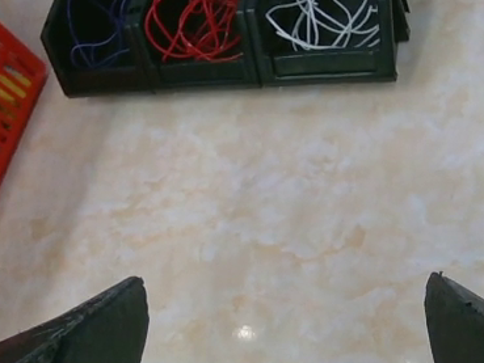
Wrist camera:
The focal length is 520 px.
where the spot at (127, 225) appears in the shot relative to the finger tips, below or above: above
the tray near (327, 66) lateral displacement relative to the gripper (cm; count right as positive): 2.7
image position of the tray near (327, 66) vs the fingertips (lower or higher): higher
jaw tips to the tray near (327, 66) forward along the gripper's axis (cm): 28.6
